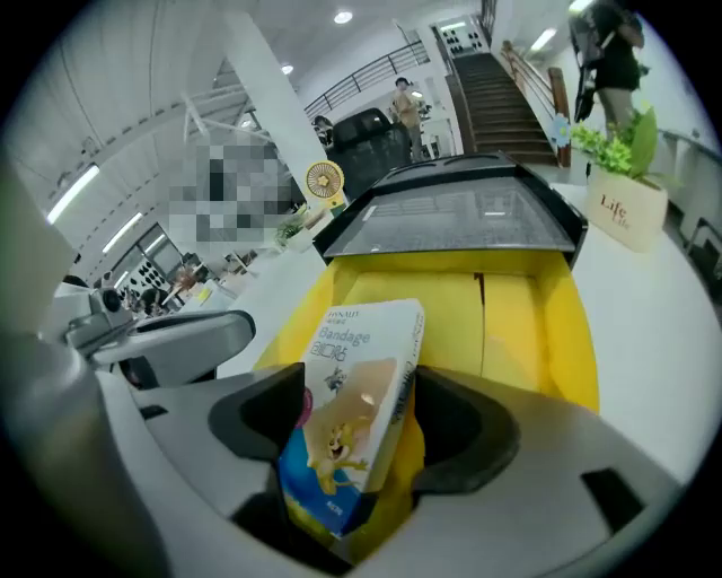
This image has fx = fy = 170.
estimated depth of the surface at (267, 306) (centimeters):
27.0
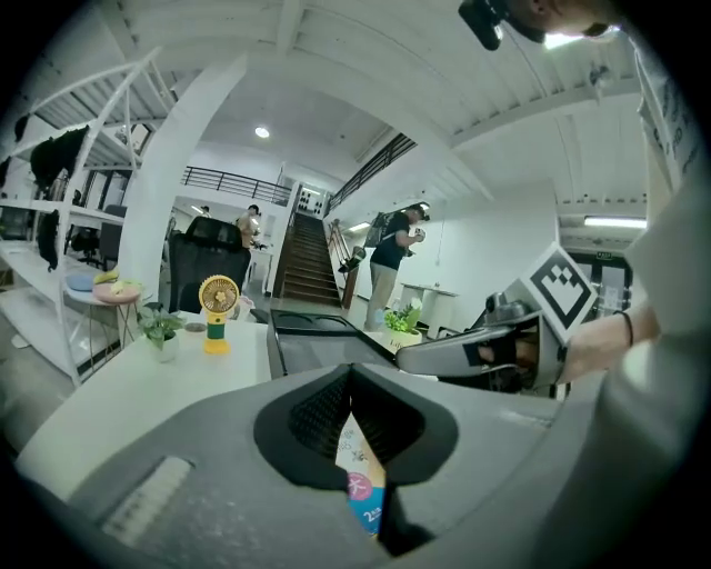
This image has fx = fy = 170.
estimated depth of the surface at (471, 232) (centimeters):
249.1
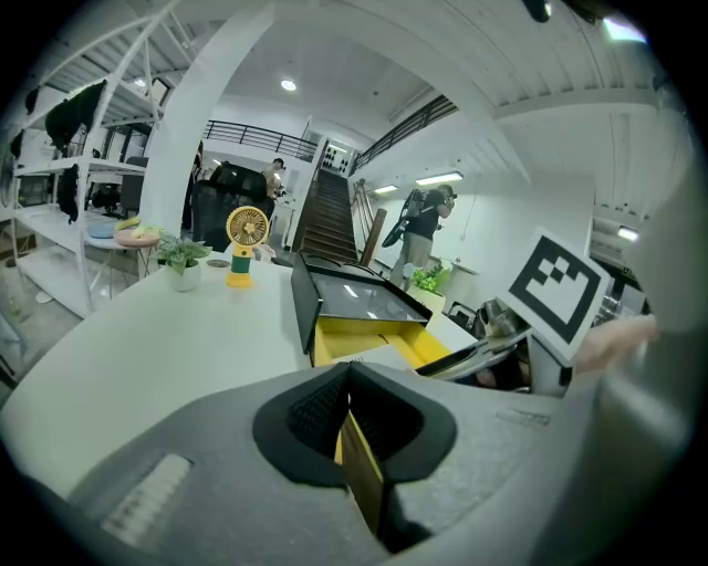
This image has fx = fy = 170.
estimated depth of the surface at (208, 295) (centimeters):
22.5
